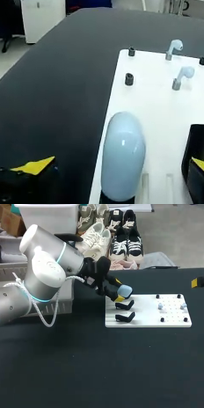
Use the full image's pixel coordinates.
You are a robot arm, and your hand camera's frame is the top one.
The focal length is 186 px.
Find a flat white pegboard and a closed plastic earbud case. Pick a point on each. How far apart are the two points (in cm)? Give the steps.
Flat white pegboard: pixel (158, 99), depth ≈ 21.2 cm
Closed plastic earbud case: pixel (123, 154), depth ≈ 9.2 cm
Gap in the image plane ≈ 4.6 cm
Depth gap = 21.2 - 9.2 = 12.0 cm
Straight-line distance = √(gap in the image plane² + depth gap²) = √(4.6² + 12.0²) = 12.9 cm
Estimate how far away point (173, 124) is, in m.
0.182
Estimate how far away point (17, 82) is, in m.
0.236
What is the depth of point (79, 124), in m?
0.186
